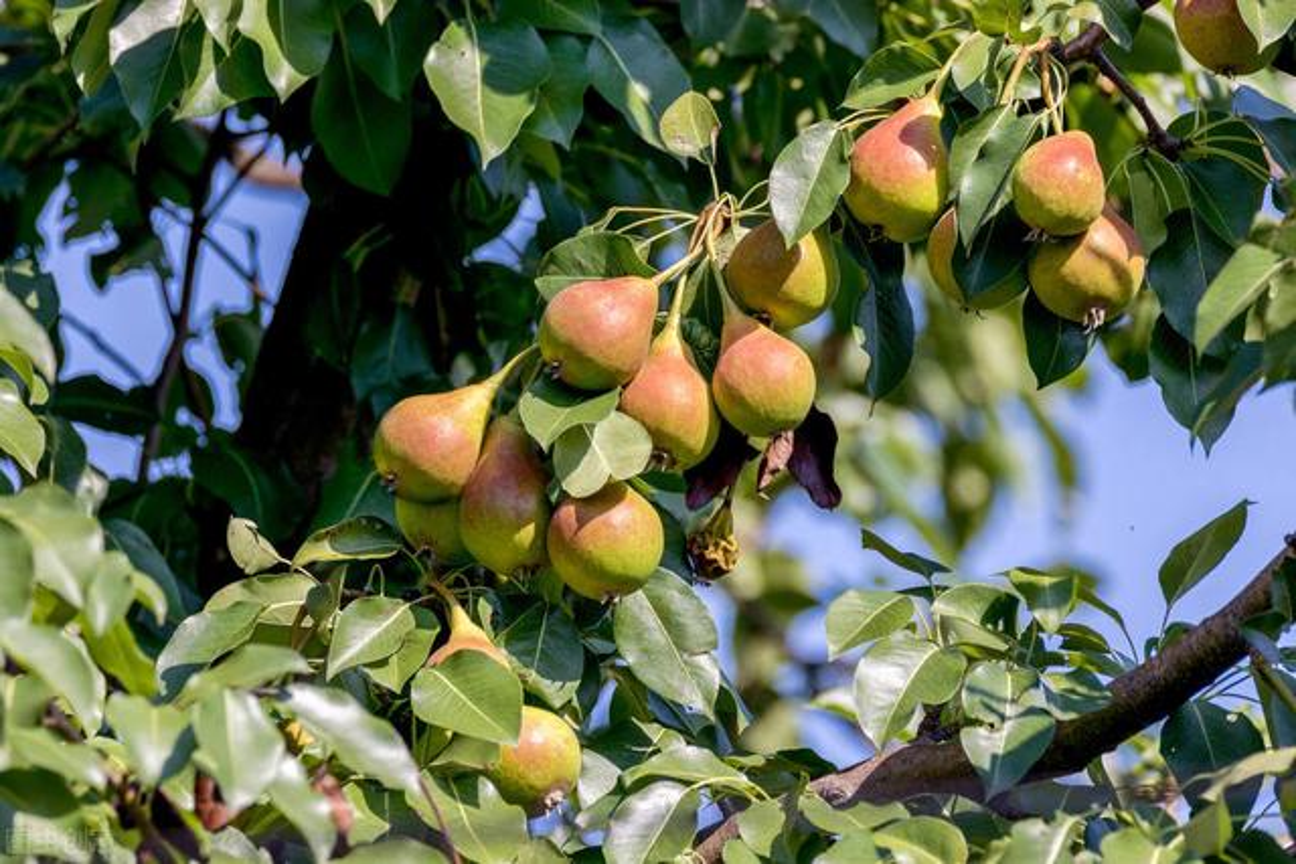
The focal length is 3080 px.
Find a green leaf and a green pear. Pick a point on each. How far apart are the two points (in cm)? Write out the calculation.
Green leaf: pixel (359, 126), depth ≈ 149.7 cm
Green pear: pixel (507, 502), depth ≈ 117.0 cm
Offset across the image ≈ 19.6 cm
Depth offset = 149.7 − 117.0 = 32.7 cm
Distance = √(offset across the image² + depth offset²) = √(19.6² + 32.7²) = 38.1 cm
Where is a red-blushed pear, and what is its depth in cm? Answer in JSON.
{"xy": [673, 397], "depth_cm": 116.7}
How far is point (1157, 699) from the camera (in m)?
1.174
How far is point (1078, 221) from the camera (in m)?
1.171
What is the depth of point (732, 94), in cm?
178.1
